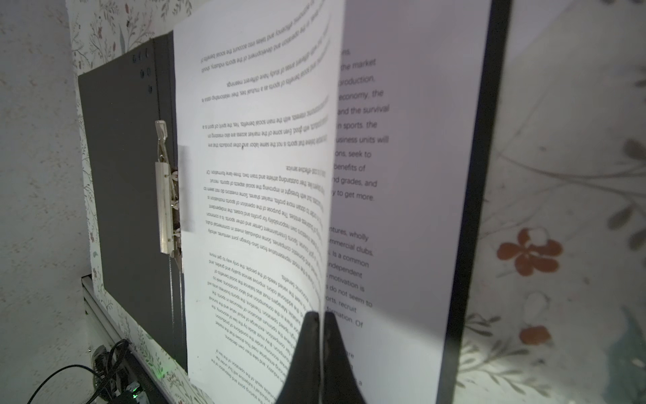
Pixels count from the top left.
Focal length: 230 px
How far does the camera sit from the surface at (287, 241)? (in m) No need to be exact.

0.14m

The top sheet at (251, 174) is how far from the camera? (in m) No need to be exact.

0.15m

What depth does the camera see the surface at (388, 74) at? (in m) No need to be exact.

0.10m

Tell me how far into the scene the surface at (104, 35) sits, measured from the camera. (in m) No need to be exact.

0.27m

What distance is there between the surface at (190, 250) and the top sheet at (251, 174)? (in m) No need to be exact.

0.11m

